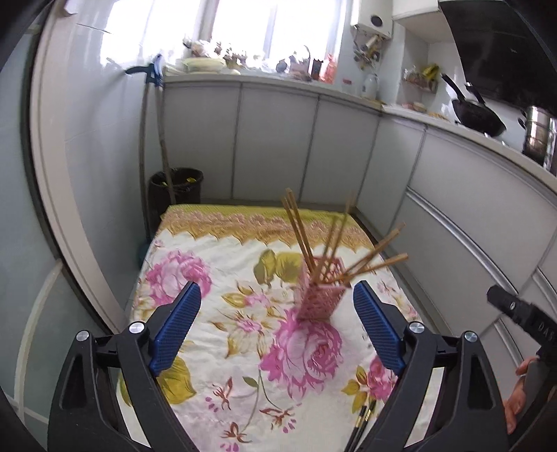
> Which would the camera see as farther away: the surface at [223, 195] or the surface at [406, 152]?
Options: the surface at [406, 152] | the surface at [223, 195]
the surface at [223, 195]
> depth check: the surface at [419, 75] beyond the surface at [368, 306]?
Options: Yes | No
Yes
> Which of the surface at [200, 116] and the surface at [161, 82] is at the front, depth-wise?
Options: the surface at [161, 82] | the surface at [200, 116]
the surface at [161, 82]
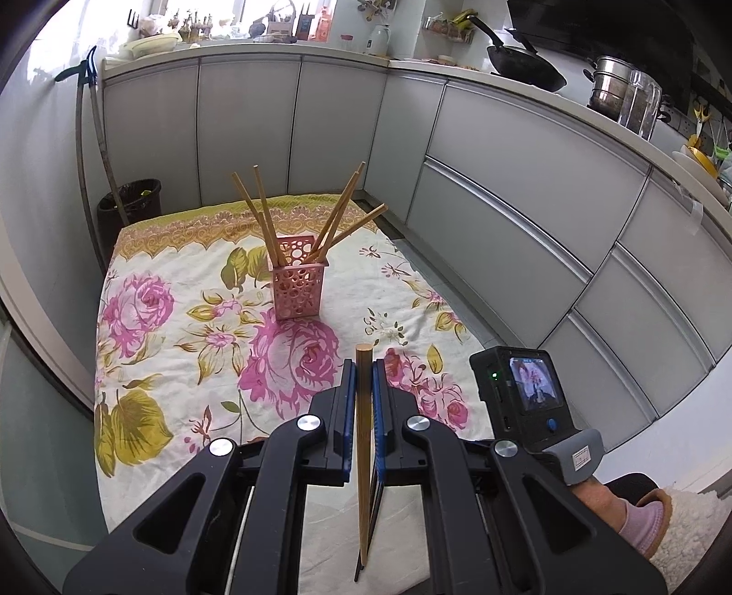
> Which would the camera see as farther away: the surface at [469, 239] or the surface at [402, 156]?
Options: the surface at [402, 156] | the surface at [469, 239]
the surface at [402, 156]
> depth check: the surface at [175, 353] beyond the surface at [368, 232]?
Options: Yes | No
No
> Which of the surface at [422, 265] and the surface at [530, 121] is at the front, depth-wise?
Options: the surface at [530, 121] | the surface at [422, 265]
the surface at [530, 121]
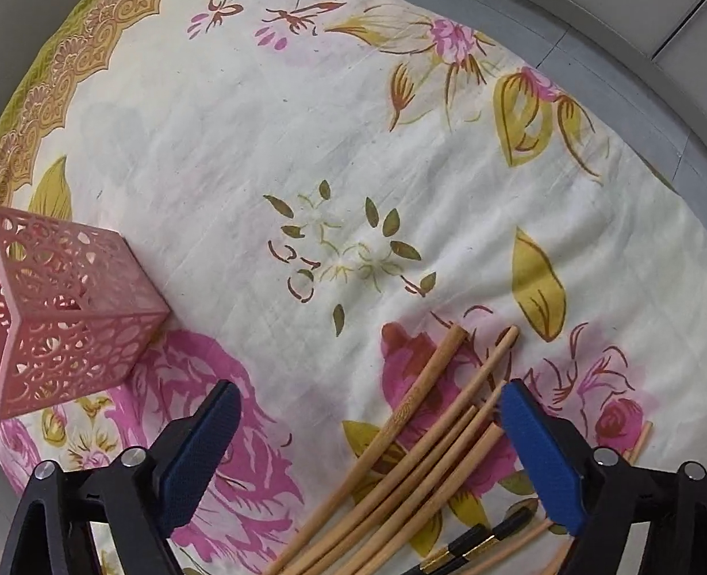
> Which would the camera see as farther away: the surface at [597, 49] or the surface at [407, 394]?
Options: the surface at [407, 394] | the surface at [597, 49]
the surface at [597, 49]
> Which of the surface at [94, 220] and the surface at [439, 516] is at the front, depth-wise?
Options: the surface at [94, 220] | the surface at [439, 516]
the surface at [439, 516]
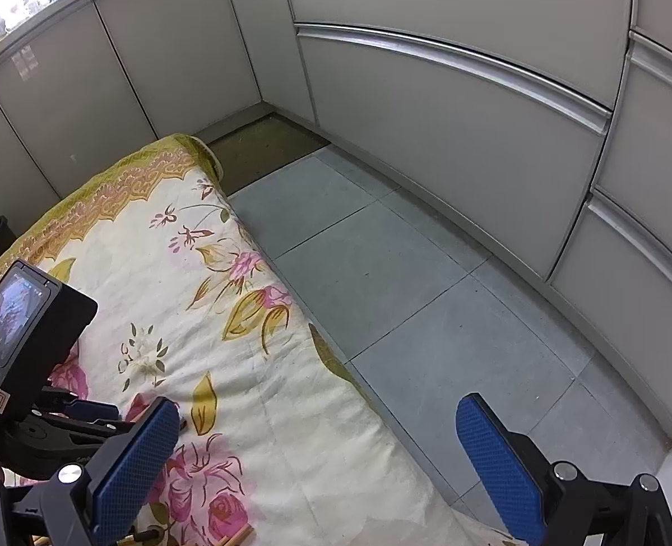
> Which would the camera see as farther away: the surface at [274, 79] or the surface at [107, 212]?
Options: the surface at [107, 212] | the surface at [274, 79]
the surface at [274, 79]
> Which of the surface at [270, 454] and the surface at [551, 111] is at the front, depth-wise?
Options: the surface at [551, 111] | the surface at [270, 454]
the surface at [270, 454]
